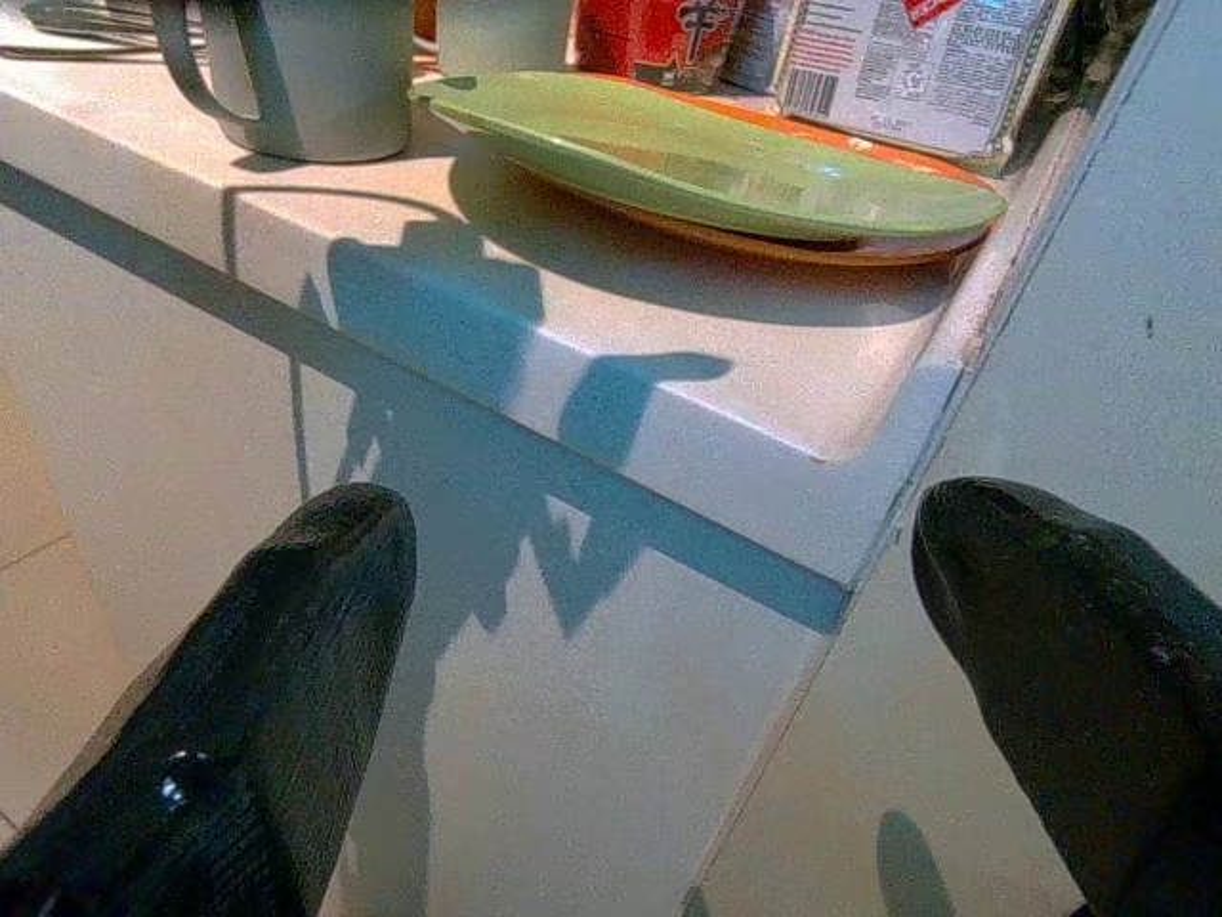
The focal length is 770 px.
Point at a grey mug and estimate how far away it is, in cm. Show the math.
Location: (312, 75)
Opposite edges: (174, 81), (409, 81)
Apparent size = 409 − 174 = 235 px
True size ≈ 8.4 cm
Distance = focal length × true size ÷ apparent size = 770 × 8.4 ÷ 235 = 27.5 cm
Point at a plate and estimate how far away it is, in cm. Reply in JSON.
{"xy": [808, 172], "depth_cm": 34.1}
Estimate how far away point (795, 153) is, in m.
0.358
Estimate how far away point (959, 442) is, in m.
0.167
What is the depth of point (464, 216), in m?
0.271
